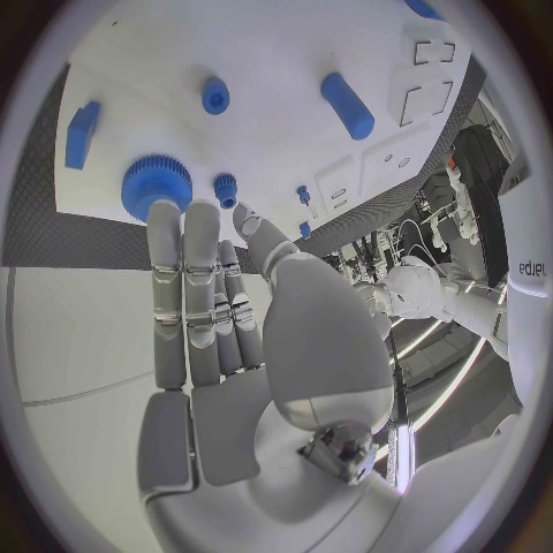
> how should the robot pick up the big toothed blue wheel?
grip it gently by opposite sides of its rim and lift it straight up.
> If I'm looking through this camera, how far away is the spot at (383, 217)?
Approximately 16.9 inches
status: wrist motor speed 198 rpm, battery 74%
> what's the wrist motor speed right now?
198 rpm
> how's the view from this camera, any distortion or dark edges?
yeah, it's a wide fisheye view with curved lines and dark corners.
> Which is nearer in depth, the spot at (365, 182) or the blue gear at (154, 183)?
The blue gear at (154, 183)
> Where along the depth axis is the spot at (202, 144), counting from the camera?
Approximately 3.6 inches
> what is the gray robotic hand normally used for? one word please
grasping
